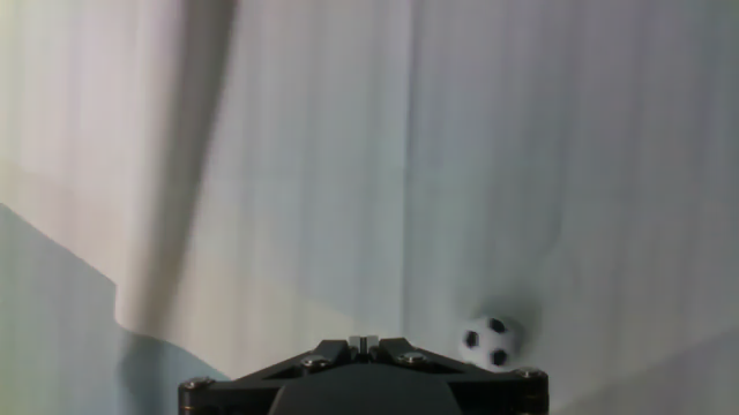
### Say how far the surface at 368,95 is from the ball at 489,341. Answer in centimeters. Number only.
16.6

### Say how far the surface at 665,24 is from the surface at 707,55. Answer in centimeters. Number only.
3.1

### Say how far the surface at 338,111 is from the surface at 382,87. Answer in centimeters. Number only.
3.2

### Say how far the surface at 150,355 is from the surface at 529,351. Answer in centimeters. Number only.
24.6

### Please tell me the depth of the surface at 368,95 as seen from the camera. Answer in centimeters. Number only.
32.8

